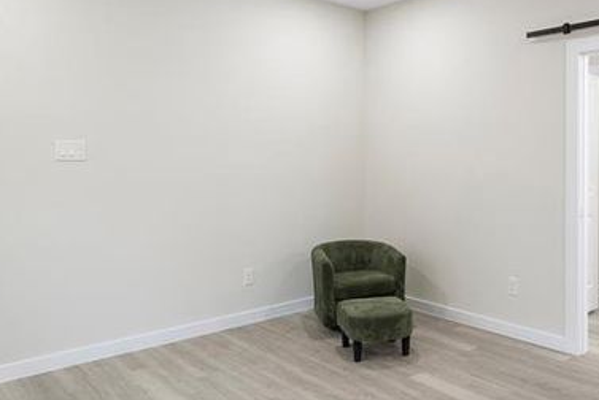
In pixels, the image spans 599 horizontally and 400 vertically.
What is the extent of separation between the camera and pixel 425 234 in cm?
491

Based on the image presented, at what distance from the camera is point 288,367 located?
12.6ft

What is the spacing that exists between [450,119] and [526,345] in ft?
6.30

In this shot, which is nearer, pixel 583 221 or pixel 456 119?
pixel 583 221

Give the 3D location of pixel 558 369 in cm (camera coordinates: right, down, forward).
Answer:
(176, 113, 357)

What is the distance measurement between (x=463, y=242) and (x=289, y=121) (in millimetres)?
1861

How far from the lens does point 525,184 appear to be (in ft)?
13.2

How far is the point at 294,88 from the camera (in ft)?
16.3

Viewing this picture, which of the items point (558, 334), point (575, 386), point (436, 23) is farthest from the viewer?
point (436, 23)

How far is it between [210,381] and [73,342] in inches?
40.9

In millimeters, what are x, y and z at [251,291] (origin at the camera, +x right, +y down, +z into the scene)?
(-344, 746, 4855)

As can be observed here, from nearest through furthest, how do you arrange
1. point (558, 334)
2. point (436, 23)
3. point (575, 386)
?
point (575, 386), point (558, 334), point (436, 23)

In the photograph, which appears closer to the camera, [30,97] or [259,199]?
[30,97]

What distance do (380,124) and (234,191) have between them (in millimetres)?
1586

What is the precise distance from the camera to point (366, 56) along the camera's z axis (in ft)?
17.7

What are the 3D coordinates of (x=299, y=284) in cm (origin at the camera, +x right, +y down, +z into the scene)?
(6, 75, 514)

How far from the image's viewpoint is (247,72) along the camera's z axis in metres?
4.69

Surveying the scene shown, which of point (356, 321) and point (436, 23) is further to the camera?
point (436, 23)

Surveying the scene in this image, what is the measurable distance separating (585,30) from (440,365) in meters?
2.53

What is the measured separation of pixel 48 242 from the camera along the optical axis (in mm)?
3936

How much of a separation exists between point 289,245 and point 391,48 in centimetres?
208

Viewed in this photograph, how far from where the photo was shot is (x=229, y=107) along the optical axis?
4627mm

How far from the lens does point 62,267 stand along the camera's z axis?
13.1 feet
